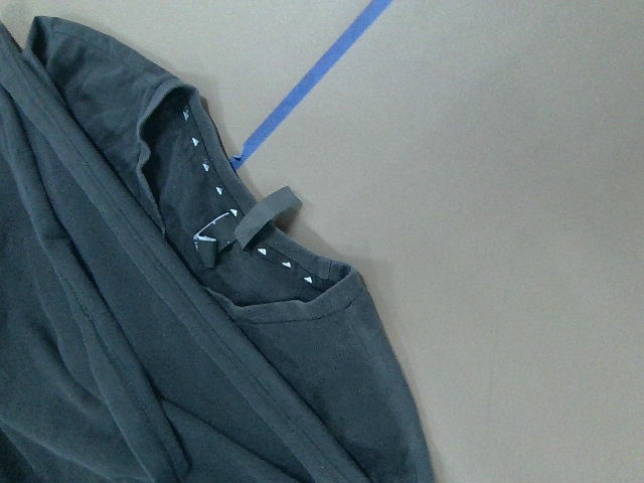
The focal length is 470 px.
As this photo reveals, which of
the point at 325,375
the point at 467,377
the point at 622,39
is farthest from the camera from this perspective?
the point at 325,375

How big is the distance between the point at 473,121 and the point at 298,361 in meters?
0.200

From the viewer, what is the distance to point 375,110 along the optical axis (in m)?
0.305

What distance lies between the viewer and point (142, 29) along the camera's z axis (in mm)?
359

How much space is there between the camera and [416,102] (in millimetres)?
296

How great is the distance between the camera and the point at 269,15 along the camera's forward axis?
0.322m

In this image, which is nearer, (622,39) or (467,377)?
(622,39)

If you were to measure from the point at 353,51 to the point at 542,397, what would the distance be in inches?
9.80

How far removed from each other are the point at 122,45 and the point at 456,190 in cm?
28.1

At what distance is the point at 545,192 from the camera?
27.5 centimetres

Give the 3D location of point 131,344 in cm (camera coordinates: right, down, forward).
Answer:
(-15.5, 8.5, 37.6)

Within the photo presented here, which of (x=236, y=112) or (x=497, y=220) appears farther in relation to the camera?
(x=236, y=112)

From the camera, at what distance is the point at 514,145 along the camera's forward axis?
279 mm

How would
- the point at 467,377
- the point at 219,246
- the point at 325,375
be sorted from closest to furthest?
the point at 467,377 < the point at 325,375 < the point at 219,246

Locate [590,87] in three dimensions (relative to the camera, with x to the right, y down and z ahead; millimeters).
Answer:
(151, -87, 263)

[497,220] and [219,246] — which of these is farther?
[219,246]

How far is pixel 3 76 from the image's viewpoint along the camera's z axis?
405mm

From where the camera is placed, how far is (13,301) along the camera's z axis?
1.384ft

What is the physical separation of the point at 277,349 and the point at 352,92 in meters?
0.188

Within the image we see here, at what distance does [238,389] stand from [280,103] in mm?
208

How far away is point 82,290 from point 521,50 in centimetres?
37.1

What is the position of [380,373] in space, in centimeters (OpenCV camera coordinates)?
(3.8, 8.9, 31.0)

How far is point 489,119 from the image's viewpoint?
28.2 cm
